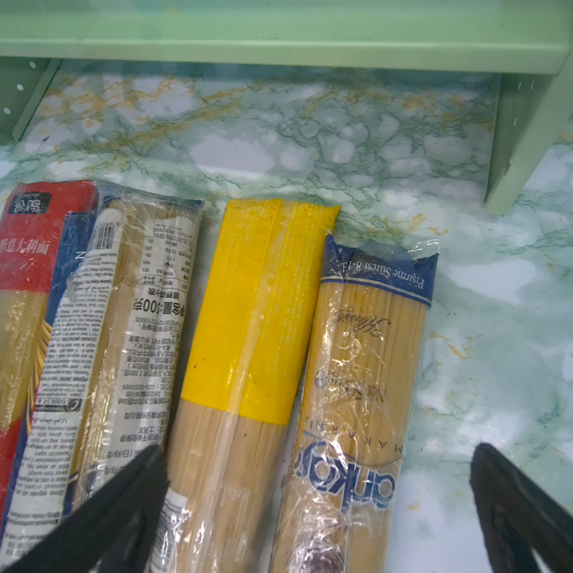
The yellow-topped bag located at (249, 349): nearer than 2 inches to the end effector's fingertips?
Nope
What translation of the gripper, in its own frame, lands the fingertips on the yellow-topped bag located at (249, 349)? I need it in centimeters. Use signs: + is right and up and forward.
-4.0, -4.1, 9.9
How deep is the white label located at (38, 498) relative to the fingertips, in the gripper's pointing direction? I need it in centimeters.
4.0
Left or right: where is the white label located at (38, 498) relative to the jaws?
left
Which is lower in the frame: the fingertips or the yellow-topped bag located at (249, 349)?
The fingertips
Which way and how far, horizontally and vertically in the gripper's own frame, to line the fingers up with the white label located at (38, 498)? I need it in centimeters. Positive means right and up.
-14.4, -8.4
